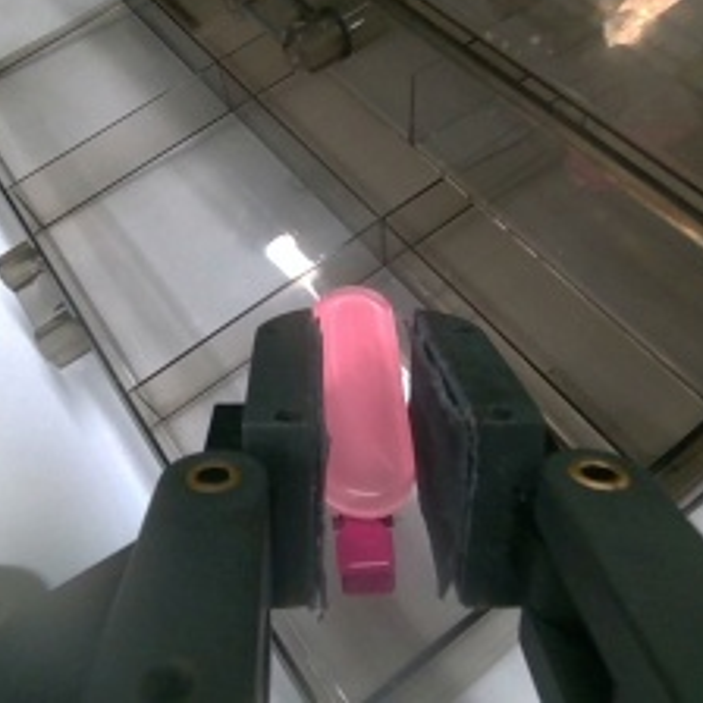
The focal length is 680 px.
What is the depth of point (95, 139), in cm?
20.4
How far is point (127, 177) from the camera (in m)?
0.194
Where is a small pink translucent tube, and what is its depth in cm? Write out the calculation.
Pixel: (371, 459)
Endpoints: (358, 289), (377, 592)
Span in the image = sqrt((377 - 358)^2 + (592 - 289)^2) = 304 px
Physical span ≈ 4.2 cm
Depth = focal length * physical span / span in the image = 680 * 4.2 / 304 = 9.4 cm
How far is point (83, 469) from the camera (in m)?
0.151
